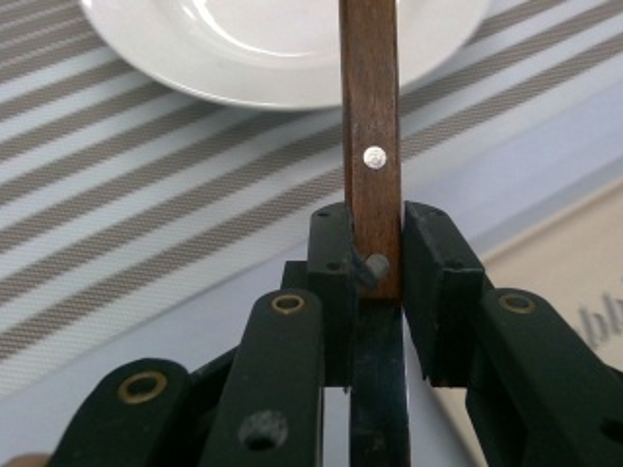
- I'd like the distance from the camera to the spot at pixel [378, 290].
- 0.097 meters
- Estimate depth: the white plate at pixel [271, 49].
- 0.223 meters
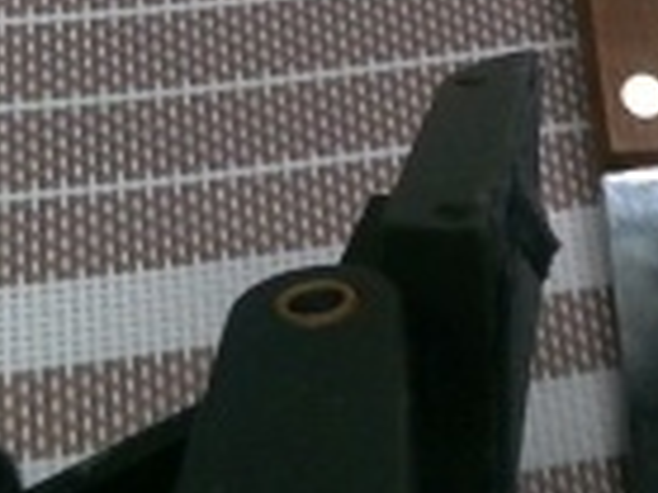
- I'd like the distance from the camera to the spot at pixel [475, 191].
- 0.078 meters
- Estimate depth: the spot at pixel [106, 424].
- 0.148 meters
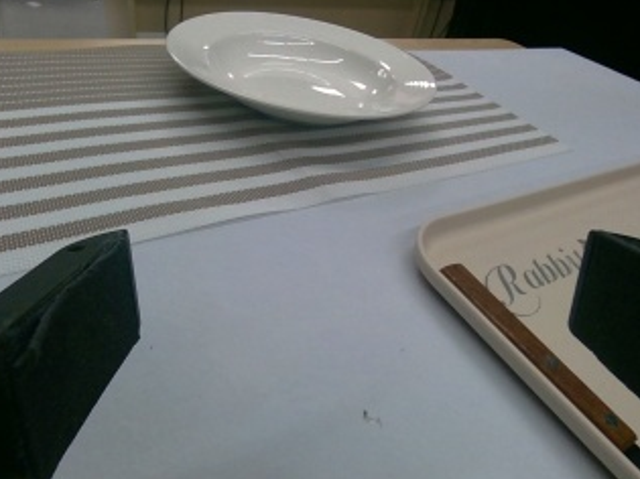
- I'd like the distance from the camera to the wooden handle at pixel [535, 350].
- 0.185 meters
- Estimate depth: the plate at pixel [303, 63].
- 0.401 meters
